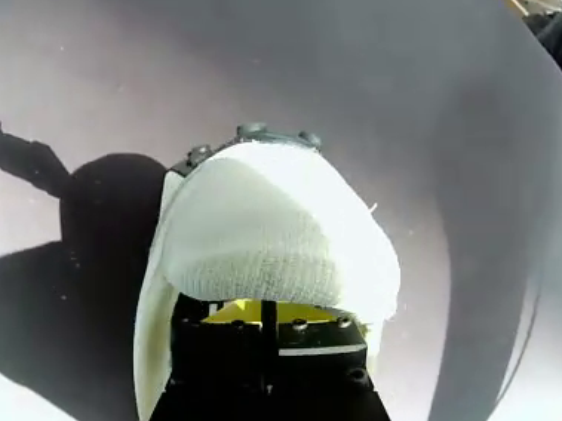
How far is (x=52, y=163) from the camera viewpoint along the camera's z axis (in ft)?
0.461

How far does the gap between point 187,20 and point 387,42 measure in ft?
0.406

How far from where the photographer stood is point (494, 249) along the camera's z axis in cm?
20.3

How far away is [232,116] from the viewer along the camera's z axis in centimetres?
15.7

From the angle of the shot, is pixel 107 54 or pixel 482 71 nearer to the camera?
pixel 107 54

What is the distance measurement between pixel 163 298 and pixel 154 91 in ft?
0.387

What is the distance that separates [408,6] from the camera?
170 millimetres

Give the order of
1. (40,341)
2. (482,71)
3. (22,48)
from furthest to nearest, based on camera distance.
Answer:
(482,71)
(40,341)
(22,48)

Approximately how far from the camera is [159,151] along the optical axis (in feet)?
0.499

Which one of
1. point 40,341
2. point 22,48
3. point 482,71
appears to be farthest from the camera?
point 482,71

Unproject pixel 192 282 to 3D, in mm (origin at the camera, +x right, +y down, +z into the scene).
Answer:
(-16, 14, 56)

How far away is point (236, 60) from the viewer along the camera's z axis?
154mm

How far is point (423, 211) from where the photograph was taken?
18.5 cm

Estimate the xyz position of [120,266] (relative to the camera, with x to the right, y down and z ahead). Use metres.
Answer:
(-0.086, 0.033, 0.154)

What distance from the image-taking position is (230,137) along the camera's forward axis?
15.9 cm

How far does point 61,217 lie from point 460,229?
251 mm

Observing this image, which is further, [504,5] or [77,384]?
[504,5]

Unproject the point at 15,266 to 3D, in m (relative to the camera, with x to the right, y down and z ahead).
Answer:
(-0.162, 0.042, 0.141)

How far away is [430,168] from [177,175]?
15.1cm

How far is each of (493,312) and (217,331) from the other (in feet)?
0.793

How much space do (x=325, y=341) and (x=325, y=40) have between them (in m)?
0.158

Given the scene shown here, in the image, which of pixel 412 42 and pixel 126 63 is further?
pixel 412 42

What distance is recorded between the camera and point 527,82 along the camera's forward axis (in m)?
0.199
